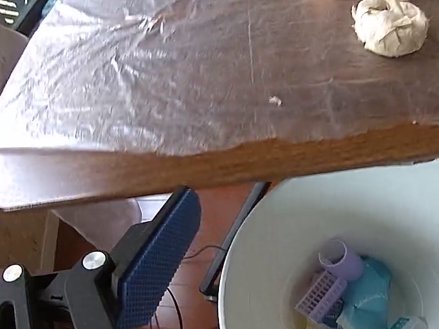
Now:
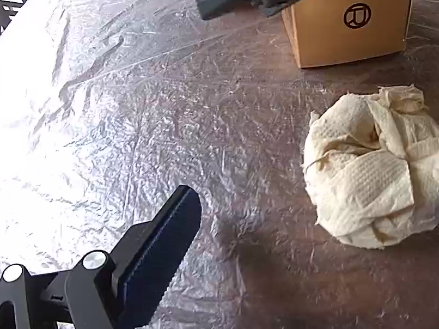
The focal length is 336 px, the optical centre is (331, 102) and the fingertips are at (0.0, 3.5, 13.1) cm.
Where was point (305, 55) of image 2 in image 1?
out of view
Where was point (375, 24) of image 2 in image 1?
out of view
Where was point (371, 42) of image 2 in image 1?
out of view
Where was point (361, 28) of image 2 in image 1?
out of view
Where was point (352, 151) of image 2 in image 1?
[380, 10]
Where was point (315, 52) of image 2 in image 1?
out of view
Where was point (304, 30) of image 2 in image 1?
out of view
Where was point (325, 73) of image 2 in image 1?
out of view
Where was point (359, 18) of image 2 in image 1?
out of view
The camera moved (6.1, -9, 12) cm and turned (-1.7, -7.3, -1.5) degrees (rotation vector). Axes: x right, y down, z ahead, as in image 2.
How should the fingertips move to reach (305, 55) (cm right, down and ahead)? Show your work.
Match in image 1: out of view, so can't triangulate
Estimated depth ~ 15.6 cm
Right of the camera = (x - centre x) * depth / focal length = (305 - 331) * 15.6 / 336 = -1.2 cm
Down from the camera = (y - centre y) * depth / focal length = (55 - 102) * 15.6 / 336 = -2.2 cm
Offset = (right, down, depth) - fingertips = (-1.2, -2.2, 15.6) - (0.0, 3.5, 13.1) = (-1.2, -5.7, 2.5) cm
Is that point where the fingertips would close? no
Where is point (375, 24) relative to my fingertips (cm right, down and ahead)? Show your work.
Match in image 1: out of view, so can't triangulate
Estimated depth ~ 15.2 cm
Right of the camera = (x - centre x) * depth / focal length = (375 - 331) * 15.2 / 336 = 2.0 cm
Down from the camera = (y - centre y) * depth / focal length = (24 - 102) * 15.2 / 336 = -3.5 cm
Offset = (right, down, depth) - fingertips = (2.0, -3.5, 15.2) - (0.0, 3.5, 13.1) = (2.0, -7.0, 2.1) cm
Is that point where the fingertips would close? no
